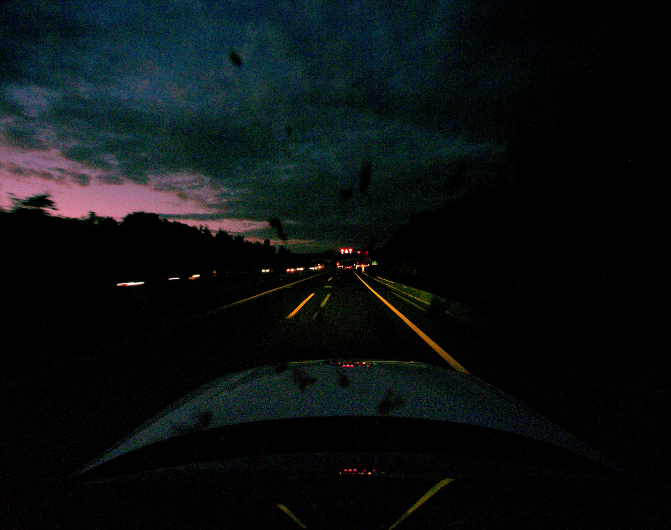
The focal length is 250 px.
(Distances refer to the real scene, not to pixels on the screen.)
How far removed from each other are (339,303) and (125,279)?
41.3m

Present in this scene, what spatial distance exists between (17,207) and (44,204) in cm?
384

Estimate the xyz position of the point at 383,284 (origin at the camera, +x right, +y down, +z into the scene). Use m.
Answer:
(3.18, 1.56, 18.61)

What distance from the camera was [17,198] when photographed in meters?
34.8

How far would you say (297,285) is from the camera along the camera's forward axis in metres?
19.9

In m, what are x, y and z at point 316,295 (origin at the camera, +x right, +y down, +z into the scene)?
(-1.22, 1.63, 12.84)

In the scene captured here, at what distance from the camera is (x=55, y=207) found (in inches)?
1450

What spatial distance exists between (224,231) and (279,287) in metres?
67.7

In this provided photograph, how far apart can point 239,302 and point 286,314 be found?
3.97 m

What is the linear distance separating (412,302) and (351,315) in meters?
3.50

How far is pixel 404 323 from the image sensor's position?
21.3 feet

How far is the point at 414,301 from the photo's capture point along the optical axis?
33.2ft

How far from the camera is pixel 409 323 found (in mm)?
6410

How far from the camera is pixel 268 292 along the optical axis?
14594mm

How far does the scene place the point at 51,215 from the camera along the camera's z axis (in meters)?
35.5

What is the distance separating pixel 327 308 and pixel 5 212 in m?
54.0

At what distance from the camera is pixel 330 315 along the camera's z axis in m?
7.73

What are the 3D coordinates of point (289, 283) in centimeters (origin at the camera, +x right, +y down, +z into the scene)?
(-436, 172, 2175)
